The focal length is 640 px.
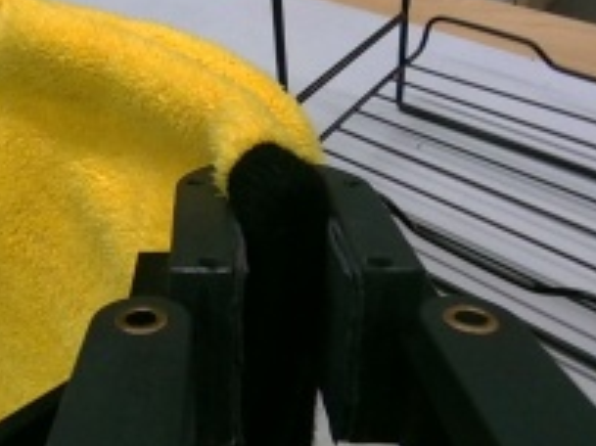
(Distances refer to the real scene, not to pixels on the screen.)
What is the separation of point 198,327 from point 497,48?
17.32 inches

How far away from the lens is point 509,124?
37.6 centimetres

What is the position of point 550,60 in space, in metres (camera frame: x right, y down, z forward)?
(0.168, -0.111, 0.448)

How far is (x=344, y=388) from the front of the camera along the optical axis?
8.3cm

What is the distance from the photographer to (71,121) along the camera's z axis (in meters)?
0.155

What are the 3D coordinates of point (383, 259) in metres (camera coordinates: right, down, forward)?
(0.010, 0.004, 0.081)

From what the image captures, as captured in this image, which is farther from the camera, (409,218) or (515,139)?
(515,139)

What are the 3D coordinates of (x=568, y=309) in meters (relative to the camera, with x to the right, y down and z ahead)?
(0.113, 0.036, 0.290)

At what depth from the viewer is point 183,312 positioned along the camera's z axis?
0.070 metres

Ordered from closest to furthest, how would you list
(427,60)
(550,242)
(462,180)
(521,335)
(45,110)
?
(521,335)
(45,110)
(550,242)
(462,180)
(427,60)

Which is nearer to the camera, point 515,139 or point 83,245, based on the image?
point 83,245

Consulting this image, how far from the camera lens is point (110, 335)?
6.5 centimetres

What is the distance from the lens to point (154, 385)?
0.059m

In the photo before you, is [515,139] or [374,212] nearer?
[374,212]

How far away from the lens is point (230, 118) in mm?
108

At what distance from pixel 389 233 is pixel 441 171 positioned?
27.3 cm

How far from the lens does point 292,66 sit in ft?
1.400

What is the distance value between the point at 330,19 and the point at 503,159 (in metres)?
0.183

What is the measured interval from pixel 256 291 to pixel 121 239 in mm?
73

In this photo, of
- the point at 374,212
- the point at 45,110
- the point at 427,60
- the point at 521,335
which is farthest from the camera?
the point at 427,60

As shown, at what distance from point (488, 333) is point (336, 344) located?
0.83 inches

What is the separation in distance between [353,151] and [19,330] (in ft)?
0.758

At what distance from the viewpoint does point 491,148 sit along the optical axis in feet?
1.193
